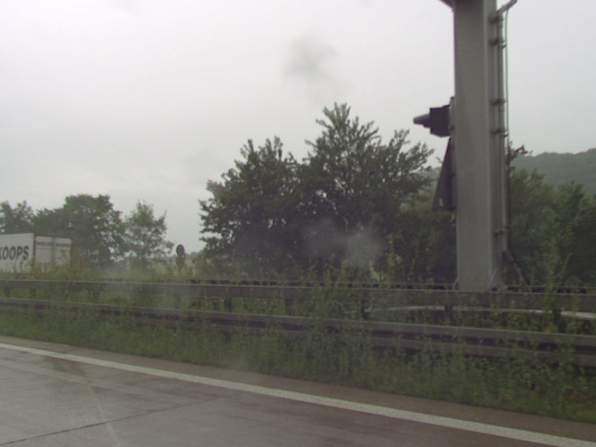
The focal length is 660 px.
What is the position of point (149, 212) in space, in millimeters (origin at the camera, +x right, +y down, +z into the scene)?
(-13853, -974, 61667)

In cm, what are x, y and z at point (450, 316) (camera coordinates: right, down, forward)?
(185, 109, 796)

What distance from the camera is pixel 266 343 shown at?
9.30 m

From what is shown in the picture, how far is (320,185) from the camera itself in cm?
3841

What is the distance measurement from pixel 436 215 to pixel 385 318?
26.2 m

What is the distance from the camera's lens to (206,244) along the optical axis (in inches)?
1796

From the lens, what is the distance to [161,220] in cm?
6095

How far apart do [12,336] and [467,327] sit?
33.4 feet

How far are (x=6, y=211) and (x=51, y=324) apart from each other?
209 feet

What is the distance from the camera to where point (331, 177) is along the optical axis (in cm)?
3761

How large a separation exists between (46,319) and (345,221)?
2744 centimetres

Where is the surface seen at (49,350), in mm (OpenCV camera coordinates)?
(-4795, 2387, 12619)

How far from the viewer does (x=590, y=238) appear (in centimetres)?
3101

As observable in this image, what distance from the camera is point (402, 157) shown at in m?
39.9

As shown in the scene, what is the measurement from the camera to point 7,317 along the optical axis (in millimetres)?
14314

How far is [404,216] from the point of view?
38199mm

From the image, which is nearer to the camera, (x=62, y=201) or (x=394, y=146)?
(x=394, y=146)

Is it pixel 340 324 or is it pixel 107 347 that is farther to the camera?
pixel 107 347

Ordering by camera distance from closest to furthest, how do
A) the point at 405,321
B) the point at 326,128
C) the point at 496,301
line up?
1. the point at 496,301
2. the point at 405,321
3. the point at 326,128

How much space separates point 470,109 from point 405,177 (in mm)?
30685

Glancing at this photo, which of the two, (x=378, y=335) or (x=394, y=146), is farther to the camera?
(x=394, y=146)

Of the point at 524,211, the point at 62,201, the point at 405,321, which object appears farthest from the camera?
the point at 62,201

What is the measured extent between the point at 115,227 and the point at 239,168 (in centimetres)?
3024
